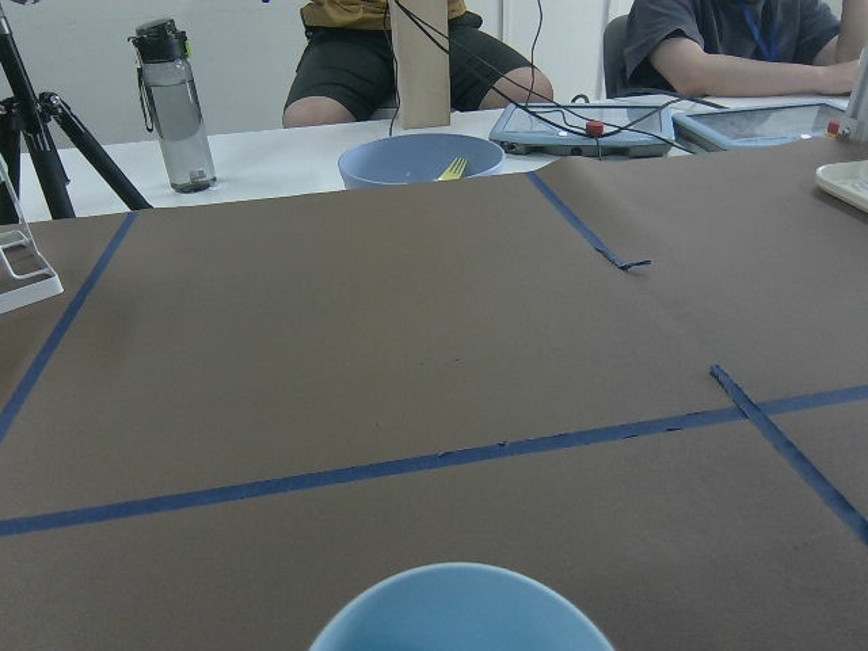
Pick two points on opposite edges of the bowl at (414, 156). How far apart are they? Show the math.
Real span ≈ 19.6 cm
Edge pixels: (338, 165), (503, 150)
Span in the image = √((503 − 338)² + (165 − 150)²) = 166 px
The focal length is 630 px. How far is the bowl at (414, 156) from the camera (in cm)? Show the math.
Depth = focal length × real span / span in the image = 630 × 19.6 / 166 = 74.4 cm
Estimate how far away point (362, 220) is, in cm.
57.6
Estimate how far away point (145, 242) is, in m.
0.56
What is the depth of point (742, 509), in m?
0.28
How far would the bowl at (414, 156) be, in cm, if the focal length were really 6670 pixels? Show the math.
Depth = focal length × real span / span in the image = 6670 × 19.6 / 166 = 787.5 cm
